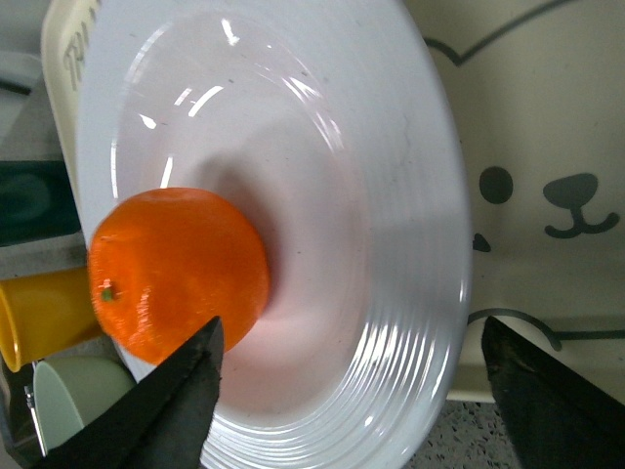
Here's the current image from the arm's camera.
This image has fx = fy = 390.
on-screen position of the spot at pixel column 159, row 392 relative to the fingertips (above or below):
Below
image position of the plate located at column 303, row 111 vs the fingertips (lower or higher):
Higher
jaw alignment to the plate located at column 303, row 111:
Left 1.2cm, up 3.8cm
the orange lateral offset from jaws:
Left 5.5cm
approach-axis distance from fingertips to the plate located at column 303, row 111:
7.3cm
